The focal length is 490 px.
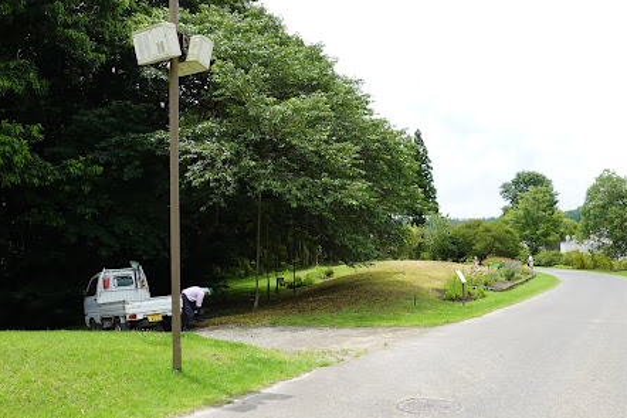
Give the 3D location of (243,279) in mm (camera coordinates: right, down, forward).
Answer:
(-5088, 5209, 35993)

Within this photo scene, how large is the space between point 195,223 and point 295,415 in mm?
16174

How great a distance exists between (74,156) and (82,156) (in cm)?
30

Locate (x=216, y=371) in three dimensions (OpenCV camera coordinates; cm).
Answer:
(-149, 252, 755)

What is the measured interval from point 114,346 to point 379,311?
9.57 metres

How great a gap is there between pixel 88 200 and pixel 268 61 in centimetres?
759

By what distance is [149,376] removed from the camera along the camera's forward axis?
7003 millimetres

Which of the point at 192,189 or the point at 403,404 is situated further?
the point at 192,189

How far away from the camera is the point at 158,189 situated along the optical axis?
712 inches

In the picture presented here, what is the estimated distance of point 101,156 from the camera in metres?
16.5

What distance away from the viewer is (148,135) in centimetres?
1661

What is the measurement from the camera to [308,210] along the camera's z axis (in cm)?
1820

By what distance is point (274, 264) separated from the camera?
3138 cm

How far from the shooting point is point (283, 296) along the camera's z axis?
21466 mm

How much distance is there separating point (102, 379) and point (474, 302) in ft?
48.1

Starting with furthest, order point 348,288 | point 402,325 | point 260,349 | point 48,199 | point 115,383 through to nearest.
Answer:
point 348,288, point 48,199, point 402,325, point 260,349, point 115,383

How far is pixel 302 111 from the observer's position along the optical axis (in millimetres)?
15682

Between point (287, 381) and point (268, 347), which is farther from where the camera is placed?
point (268, 347)

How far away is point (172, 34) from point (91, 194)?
11.4 meters

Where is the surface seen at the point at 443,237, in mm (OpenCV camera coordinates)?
(11058, 2444, 41353)

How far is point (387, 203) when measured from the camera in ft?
61.9

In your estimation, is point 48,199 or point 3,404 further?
point 48,199

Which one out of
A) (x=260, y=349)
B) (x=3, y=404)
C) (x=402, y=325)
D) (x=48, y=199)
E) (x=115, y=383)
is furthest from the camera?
(x=48, y=199)
